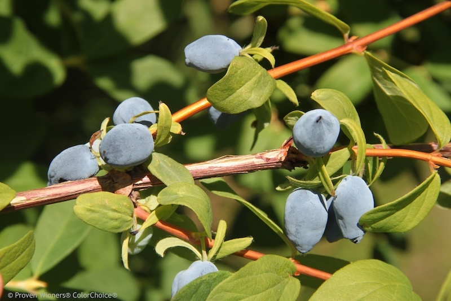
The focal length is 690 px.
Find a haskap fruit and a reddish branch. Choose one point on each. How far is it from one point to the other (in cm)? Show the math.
Haskap fruit: at (352, 206), depth ≈ 19.7 cm
Reddish branch: at (211, 243), depth ≈ 20.3 cm
Difference in the image plane ≈ 4.2 cm
Depth difference = 20.3 - 19.7 = 0.6 cm
Straight-line distance = √(difference in the image plane² + depth difference²) = √(4.2² + 0.6²) = 4.2 cm
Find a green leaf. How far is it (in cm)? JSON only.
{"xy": [367, 283], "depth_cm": 20.3}
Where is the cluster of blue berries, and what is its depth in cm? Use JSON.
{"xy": [315, 204], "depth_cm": 20.0}
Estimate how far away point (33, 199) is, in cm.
19.9
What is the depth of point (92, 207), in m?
0.189
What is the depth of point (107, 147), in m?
0.194
